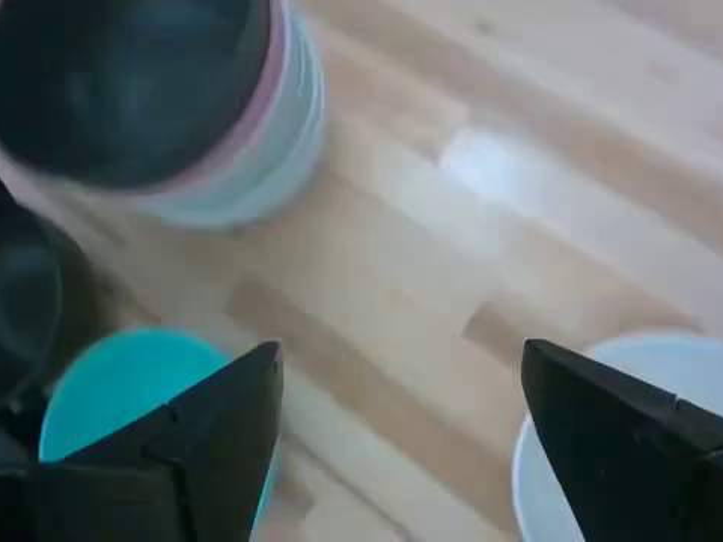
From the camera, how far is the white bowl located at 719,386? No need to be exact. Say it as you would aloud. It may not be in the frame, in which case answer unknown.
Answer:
Twenty-six centimetres.
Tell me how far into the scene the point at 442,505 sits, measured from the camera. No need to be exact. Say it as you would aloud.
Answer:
Thirty-two centimetres.
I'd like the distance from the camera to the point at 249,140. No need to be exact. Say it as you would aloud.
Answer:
Twenty-three centimetres.
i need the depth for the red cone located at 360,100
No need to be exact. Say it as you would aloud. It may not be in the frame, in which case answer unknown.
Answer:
unknown
